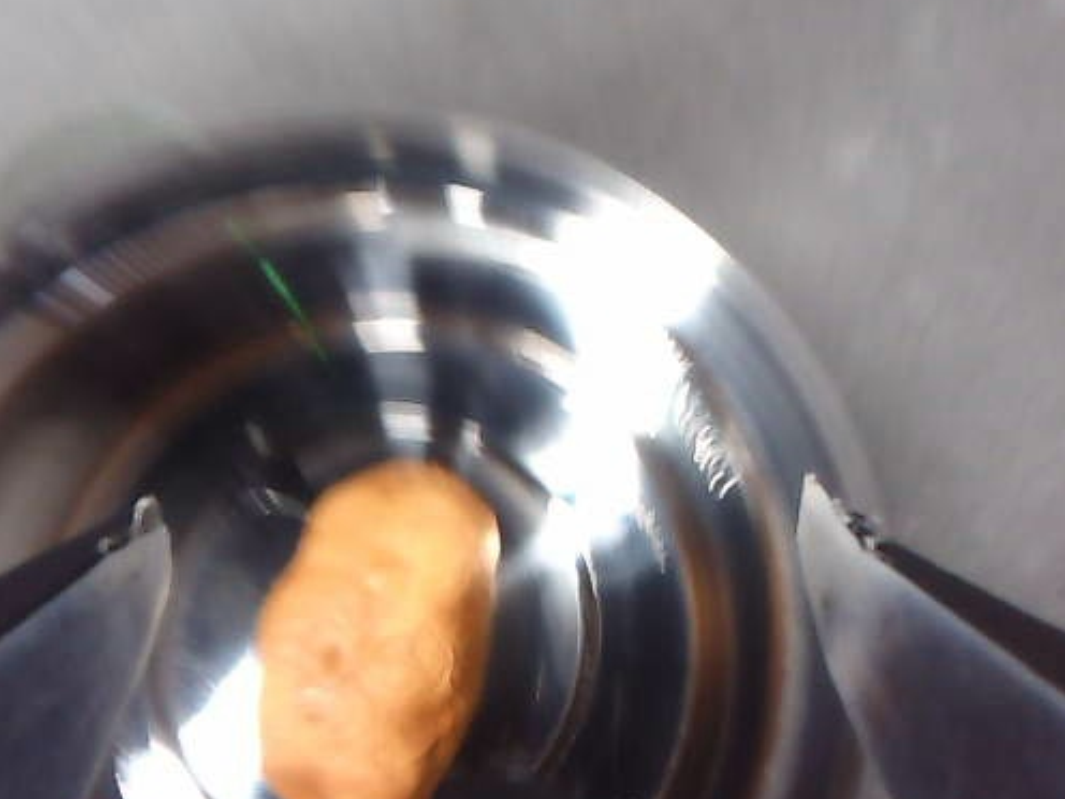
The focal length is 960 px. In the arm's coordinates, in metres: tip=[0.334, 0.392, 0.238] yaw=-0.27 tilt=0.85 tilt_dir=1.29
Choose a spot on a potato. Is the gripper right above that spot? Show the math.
Potato: pixel (378, 645)
Going straight down, the gripper lands at: (476, 672)
Gap right in the image ≈ -0.024 m
Gap up in the image ≈ 0.004 m
Image right, in the arm's axes = (cos(yaw), sin(yaw)) = (cos(-0.27), sin(-0.27)) = (0.964, -0.267)
Image up, in the arm's axes = (-sin(yaw), cos(yaw)) = (0.267, 0.964)
Move = gap right × image right + gap up × image up = -0.024 × (0.964, -0.267) + 0.004 × (0.267, 0.964) = (-0.022, 0.010) m
Goal = tip + move = (0.334, 0.392) + (-0.022, 0.010) = (0.312, 0.402) m
Distance to move = √((-0.022)² + 0.010²) = 0.024 m
Lined up (within 0.02 m)? 0.024 ≥ 0.02, so no
